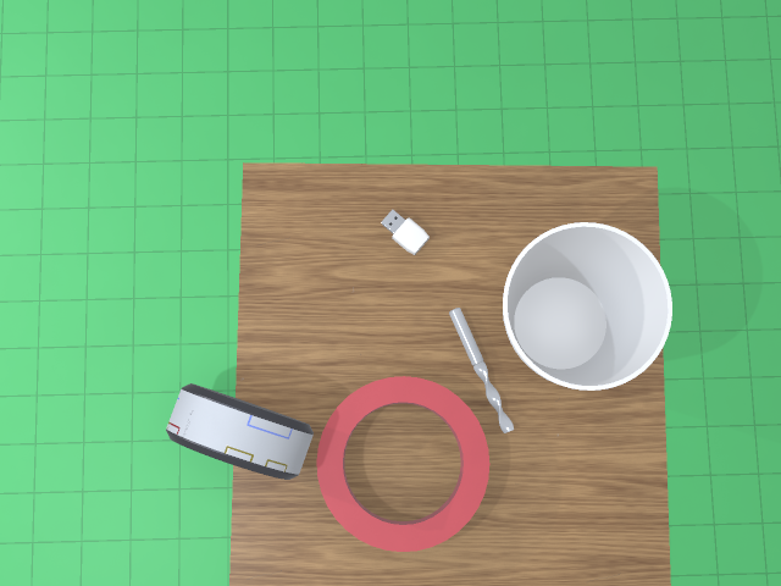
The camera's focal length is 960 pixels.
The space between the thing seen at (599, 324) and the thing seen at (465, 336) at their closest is 2.3 cm.
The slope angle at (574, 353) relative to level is 0 deg.
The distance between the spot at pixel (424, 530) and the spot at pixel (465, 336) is 12.7 cm.
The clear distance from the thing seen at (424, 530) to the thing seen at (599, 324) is 4.6 cm.
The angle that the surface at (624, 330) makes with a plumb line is 11 deg.
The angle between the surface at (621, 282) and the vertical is 11 deg.
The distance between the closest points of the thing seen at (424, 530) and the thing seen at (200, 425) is 0.8 cm.
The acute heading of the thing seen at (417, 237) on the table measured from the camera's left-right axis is 41 deg.
